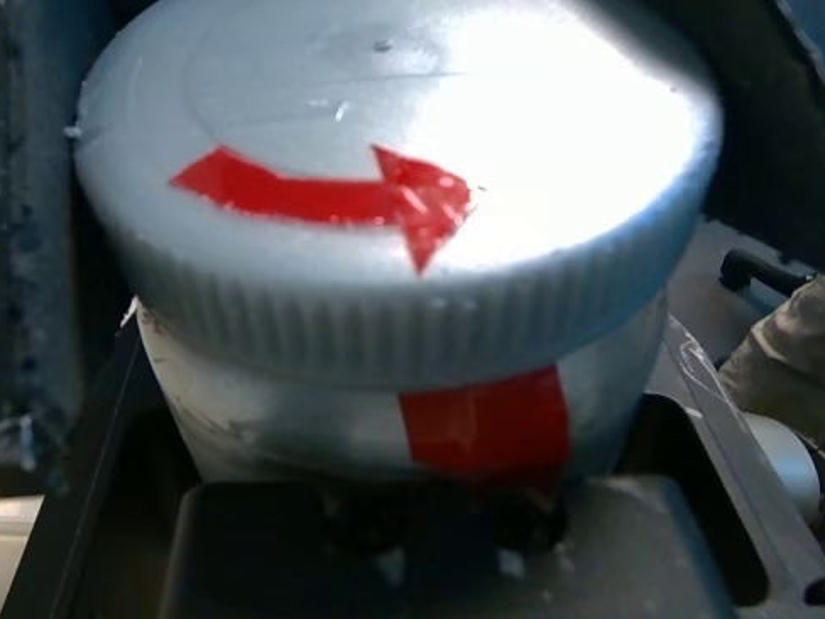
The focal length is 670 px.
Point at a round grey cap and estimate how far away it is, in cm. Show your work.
Pixel: (377, 164)
Edge pixels: (76, 164), (712, 164)
Apparent size = 712 - 76 = 636 px
True size ~ 5.9 cm
Distance = focal length * true size / apparent size = 670 * 5.9 / 636 = 6.2 cm
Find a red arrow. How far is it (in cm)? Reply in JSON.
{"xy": [420, 198], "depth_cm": 5.7}
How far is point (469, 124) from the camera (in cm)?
6.2
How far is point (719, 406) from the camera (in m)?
0.080
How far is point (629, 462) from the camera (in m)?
0.086
